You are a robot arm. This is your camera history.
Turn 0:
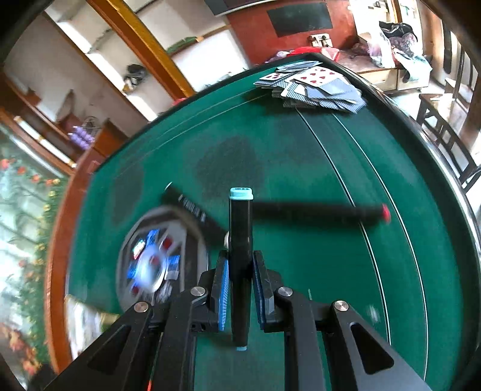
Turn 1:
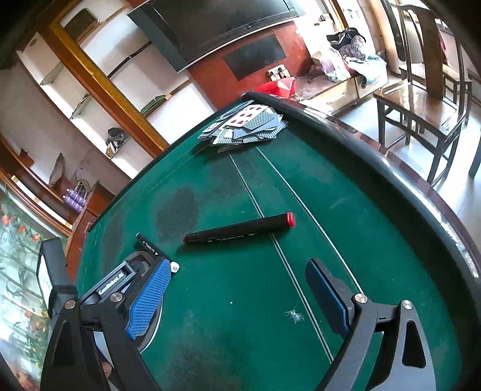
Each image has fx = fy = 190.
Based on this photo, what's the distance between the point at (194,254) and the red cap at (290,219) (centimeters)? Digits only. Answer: 13.1
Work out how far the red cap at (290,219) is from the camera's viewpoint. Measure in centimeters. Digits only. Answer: 18.0
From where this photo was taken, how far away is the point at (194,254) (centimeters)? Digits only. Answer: 23.3
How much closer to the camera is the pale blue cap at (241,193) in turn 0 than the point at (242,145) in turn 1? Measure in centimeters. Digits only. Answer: 21.7
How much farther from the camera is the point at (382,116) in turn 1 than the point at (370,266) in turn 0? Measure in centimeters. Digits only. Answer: 50.1
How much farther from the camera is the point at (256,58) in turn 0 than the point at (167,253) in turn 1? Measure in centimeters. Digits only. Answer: 80.1
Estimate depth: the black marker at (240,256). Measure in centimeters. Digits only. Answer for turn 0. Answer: 10.5
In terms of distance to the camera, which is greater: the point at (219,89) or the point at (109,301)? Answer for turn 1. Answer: point at (219,89)
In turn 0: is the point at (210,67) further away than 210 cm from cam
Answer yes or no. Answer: no
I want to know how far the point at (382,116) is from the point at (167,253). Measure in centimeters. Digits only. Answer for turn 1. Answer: 106.0
